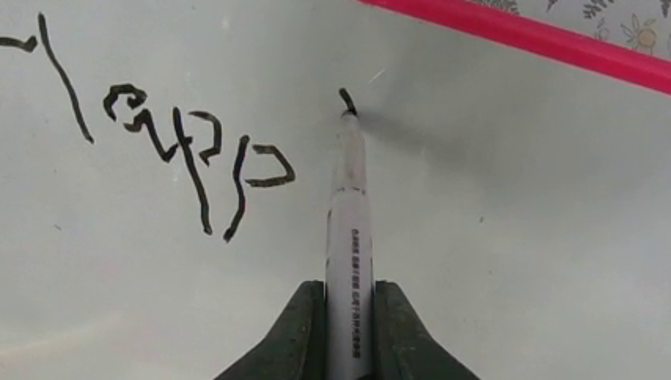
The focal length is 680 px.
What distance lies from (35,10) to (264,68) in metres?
0.064

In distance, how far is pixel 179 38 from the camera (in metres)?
0.175

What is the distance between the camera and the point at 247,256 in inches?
8.89

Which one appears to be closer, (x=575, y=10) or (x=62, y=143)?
(x=62, y=143)

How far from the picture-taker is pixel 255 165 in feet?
0.646

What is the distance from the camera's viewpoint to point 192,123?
0.193m

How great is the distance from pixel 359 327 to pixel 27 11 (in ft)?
0.417

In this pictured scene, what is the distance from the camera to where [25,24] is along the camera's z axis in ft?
0.608

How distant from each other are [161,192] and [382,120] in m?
0.081

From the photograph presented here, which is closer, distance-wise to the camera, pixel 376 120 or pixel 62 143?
pixel 376 120

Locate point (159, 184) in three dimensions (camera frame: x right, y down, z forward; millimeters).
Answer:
(-55, -2, 214)

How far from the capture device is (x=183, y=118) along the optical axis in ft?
0.633

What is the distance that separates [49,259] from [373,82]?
0.158m

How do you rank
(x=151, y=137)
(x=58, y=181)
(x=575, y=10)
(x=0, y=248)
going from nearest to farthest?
1. (x=151, y=137)
2. (x=58, y=181)
3. (x=0, y=248)
4. (x=575, y=10)

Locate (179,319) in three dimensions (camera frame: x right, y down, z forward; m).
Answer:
(-0.060, 0.050, 0.262)

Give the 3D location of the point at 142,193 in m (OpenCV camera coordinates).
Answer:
(-0.062, 0.001, 0.219)

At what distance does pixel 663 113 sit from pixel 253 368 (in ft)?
0.362

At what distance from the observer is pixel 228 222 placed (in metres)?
0.217

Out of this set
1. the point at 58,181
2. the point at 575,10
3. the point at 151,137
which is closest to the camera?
the point at 151,137

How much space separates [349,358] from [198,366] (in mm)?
182

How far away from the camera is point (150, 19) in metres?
0.174

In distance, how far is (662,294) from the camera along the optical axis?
0.187 metres

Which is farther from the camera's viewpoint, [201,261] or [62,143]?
[201,261]
